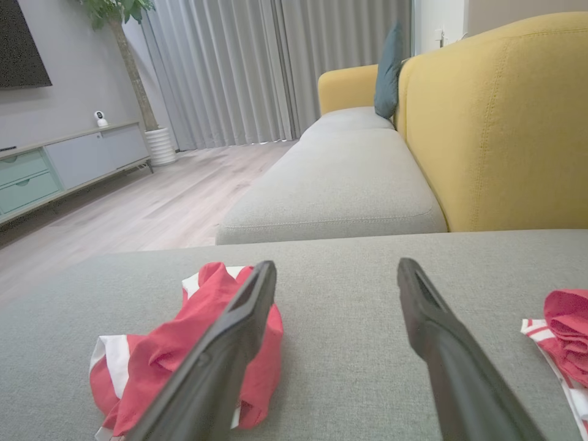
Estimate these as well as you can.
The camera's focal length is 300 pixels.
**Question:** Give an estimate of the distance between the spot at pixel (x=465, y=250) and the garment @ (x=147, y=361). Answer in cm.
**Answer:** 40.0 cm

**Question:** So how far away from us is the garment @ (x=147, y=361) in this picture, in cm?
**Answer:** 23.6 cm

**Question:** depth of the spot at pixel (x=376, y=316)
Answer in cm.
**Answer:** 31.1 cm

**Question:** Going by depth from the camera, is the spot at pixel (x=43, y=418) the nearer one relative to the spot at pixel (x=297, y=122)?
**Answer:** Yes

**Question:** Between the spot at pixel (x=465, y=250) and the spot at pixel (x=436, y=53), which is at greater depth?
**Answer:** The spot at pixel (x=436, y=53)

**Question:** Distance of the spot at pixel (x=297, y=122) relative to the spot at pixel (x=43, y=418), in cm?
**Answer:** 385.1 cm

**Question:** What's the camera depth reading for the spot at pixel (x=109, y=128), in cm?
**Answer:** 278.6 cm

